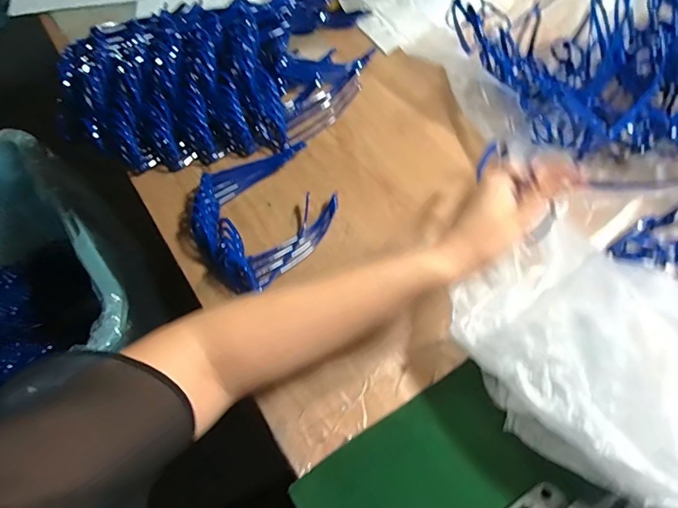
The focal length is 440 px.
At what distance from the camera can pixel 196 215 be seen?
1.532 feet

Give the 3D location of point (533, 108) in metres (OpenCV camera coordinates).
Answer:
(0.230, -0.172, 0.527)

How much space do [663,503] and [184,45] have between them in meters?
0.59

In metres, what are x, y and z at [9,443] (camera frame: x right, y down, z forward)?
(-0.156, 0.090, 0.206)

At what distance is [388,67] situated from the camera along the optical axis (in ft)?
1.98

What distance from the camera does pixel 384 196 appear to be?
1.700 feet

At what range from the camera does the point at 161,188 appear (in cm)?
51.6

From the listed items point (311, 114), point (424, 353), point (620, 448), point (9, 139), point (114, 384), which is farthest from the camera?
point (9, 139)

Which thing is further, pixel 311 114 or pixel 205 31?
pixel 311 114

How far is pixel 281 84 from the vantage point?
1.815 feet

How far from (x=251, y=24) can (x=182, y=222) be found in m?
0.24

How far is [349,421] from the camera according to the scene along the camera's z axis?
0.40 metres

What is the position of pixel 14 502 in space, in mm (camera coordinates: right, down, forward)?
(-145, 111, 195)

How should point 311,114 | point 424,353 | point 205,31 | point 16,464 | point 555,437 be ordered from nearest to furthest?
point 16,464 → point 555,437 → point 424,353 → point 205,31 → point 311,114

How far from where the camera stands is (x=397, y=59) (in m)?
0.61

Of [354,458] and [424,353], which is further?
[424,353]

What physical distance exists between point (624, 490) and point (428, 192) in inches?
12.91

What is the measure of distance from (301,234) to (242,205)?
7.8 cm

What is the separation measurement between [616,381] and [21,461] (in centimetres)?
36.4

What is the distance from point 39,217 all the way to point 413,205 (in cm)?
67.0

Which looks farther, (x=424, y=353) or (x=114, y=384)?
(x=424, y=353)

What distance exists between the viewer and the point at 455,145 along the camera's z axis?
545 millimetres

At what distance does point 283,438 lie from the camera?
397 millimetres
